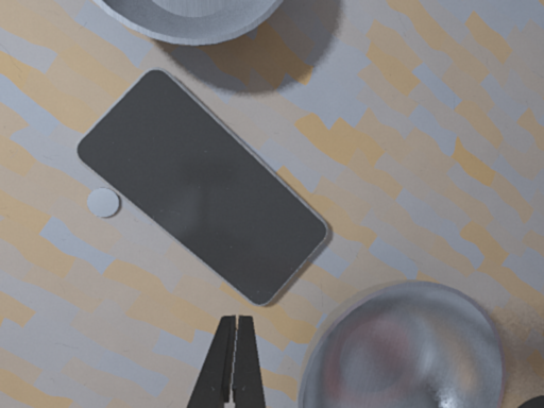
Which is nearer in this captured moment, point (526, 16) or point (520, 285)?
point (526, 16)

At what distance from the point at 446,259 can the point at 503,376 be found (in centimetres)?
8.3

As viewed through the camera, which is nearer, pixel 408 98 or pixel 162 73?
pixel 162 73

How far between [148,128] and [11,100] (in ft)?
0.260

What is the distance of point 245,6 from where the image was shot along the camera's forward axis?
19.7cm

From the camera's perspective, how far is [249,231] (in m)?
0.215

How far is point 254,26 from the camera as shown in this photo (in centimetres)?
17.4

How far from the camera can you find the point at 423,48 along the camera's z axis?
235mm

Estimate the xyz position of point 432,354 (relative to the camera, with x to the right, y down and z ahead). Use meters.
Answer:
(0.125, 0.117, 0.250)

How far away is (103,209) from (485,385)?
287 millimetres

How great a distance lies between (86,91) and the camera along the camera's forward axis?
7.74 inches

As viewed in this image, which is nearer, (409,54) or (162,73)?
(162,73)

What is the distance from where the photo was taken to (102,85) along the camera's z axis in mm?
198

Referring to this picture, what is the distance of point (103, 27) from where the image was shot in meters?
0.195

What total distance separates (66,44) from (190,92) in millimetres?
77

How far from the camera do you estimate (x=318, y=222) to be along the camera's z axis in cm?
22.3

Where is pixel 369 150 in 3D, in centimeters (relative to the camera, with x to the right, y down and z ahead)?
(7.1, -3.9, 23.4)
